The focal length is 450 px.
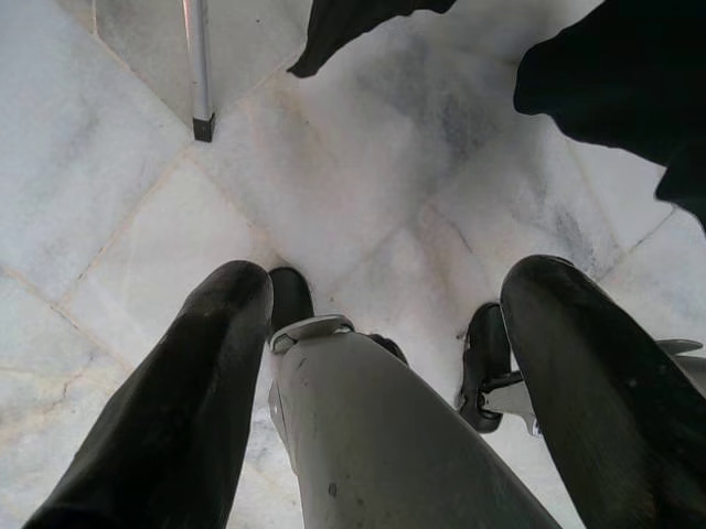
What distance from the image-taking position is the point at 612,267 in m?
0.712

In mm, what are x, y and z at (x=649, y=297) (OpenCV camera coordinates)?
(476, 57, 728)

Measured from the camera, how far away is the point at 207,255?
1.999 feet

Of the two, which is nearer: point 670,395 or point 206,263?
point 670,395

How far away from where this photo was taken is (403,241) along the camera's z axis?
2.140 ft

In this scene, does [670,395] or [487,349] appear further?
[487,349]

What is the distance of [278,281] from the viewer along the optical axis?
61.6 centimetres

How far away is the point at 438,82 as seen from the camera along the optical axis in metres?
0.644

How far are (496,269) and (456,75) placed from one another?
29.0 cm

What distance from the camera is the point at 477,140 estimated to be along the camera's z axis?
0.659m

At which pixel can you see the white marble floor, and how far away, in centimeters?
(100,220), 58.5 centimeters

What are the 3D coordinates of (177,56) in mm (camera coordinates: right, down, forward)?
(-234, -268, 583)

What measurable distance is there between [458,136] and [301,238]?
0.272 metres

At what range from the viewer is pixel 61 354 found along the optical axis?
0.593m

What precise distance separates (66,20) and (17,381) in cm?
46.9

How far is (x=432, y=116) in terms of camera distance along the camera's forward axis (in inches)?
25.45

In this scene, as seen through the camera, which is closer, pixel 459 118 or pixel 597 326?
pixel 597 326

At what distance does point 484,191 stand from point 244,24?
1.330 ft
